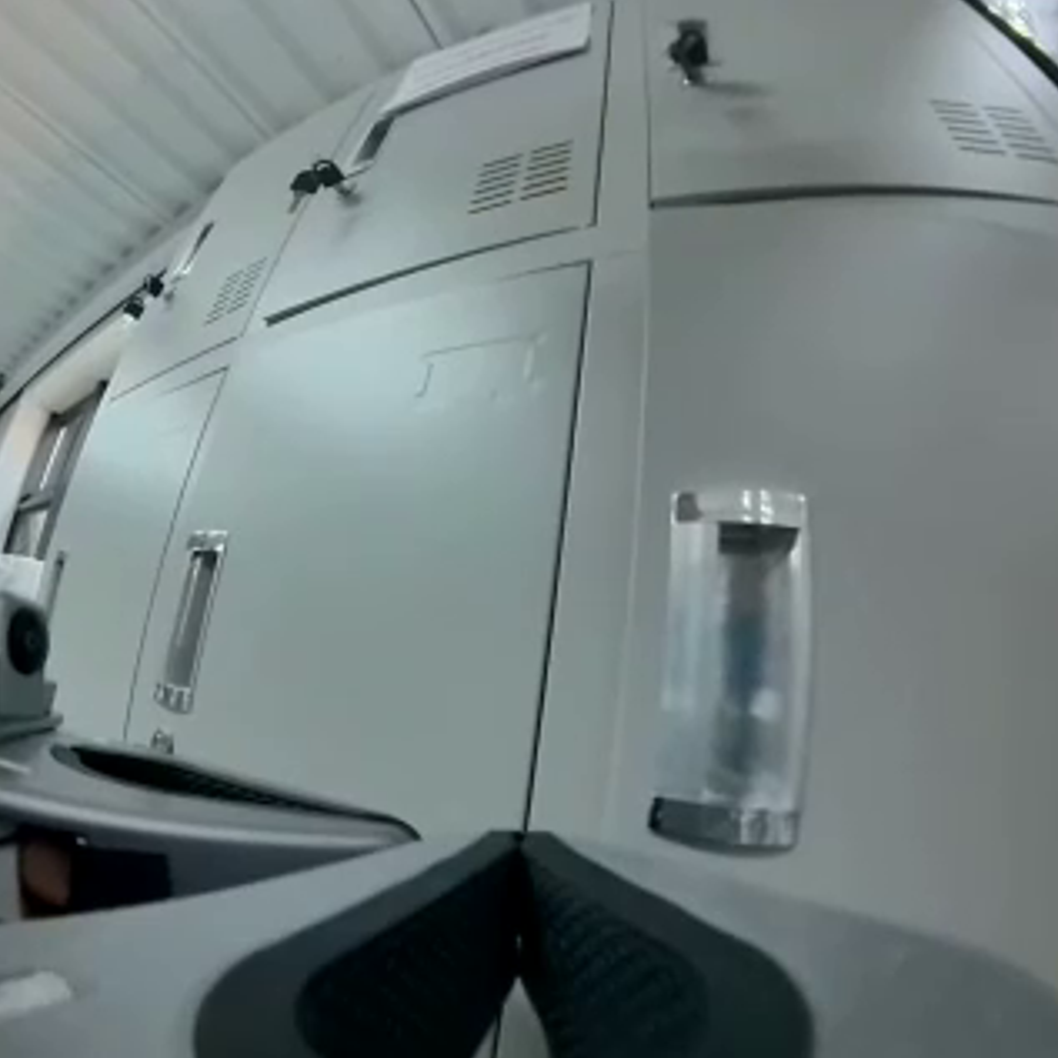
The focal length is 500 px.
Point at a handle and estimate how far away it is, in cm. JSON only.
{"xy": [739, 545], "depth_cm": 16.8}
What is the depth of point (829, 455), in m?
0.164
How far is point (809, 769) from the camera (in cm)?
14.0
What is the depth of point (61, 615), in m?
0.376
